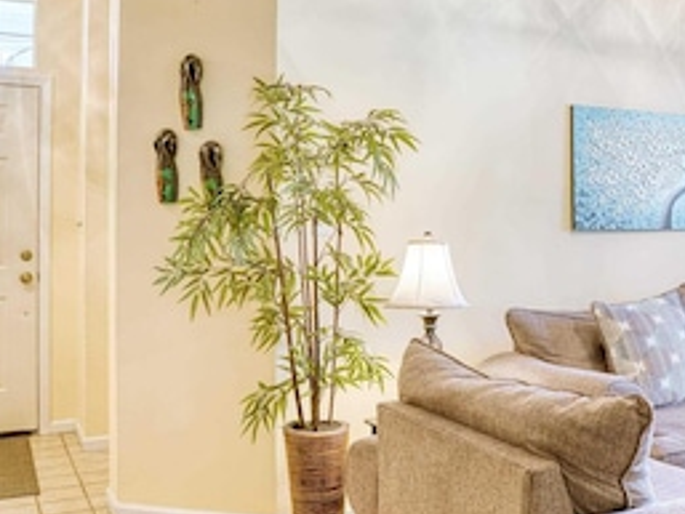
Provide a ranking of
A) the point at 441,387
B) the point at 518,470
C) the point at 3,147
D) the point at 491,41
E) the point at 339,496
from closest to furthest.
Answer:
1. the point at 518,470
2. the point at 441,387
3. the point at 339,496
4. the point at 491,41
5. the point at 3,147

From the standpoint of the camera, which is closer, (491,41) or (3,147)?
(491,41)

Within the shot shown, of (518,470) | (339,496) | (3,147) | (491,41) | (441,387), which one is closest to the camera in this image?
(518,470)

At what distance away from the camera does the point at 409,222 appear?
3.69 meters

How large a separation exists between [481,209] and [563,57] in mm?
905

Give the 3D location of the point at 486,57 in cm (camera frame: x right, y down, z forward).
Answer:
(68, -93, 383)

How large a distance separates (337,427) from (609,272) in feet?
5.72

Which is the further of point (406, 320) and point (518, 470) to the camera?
point (406, 320)

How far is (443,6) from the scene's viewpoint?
3.74m

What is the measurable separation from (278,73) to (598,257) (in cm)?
184

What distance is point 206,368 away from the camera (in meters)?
3.59

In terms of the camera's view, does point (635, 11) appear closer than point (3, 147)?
Yes

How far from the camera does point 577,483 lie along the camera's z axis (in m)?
1.62

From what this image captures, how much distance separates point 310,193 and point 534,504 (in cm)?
182

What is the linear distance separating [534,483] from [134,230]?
2467 millimetres

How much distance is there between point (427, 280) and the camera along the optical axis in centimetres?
320

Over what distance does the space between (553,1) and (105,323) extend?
2.88m

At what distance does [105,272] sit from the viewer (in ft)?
15.7

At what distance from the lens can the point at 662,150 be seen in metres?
4.25

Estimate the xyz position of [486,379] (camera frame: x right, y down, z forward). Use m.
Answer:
(0.36, 0.30, 2.00)

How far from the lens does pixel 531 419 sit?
1.70m

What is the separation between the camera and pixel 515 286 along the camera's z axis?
3.91 meters

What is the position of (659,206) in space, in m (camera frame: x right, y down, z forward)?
(1.69, -0.27, 4.24)
